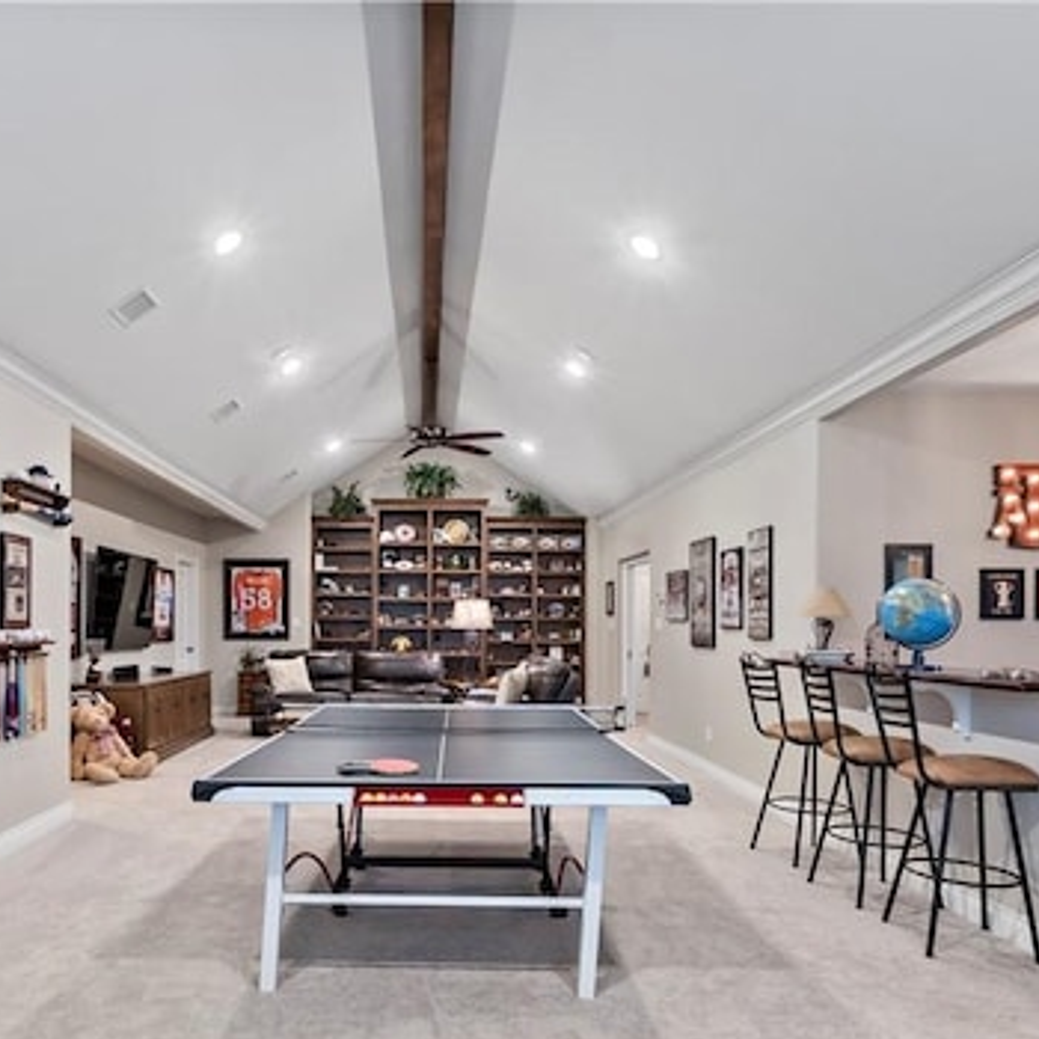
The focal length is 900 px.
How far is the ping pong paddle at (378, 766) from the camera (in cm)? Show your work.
Edges: (338, 767), (419, 767)
Physical size ≈ 25.8 cm
Size in the image = 419 − 338 = 81 px
Distance = focal length × physical size / size in the image = 900 × 25.8 / 81 = 286.7 cm
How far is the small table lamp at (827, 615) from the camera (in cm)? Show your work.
Edges: (824, 586), (824, 650)
Physical size ≈ 34.9 cm
Size in the image = 650 − 586 = 64 px
Distance = focal length × physical size / size in the image = 900 × 34.9 / 64 = 490.8 cm
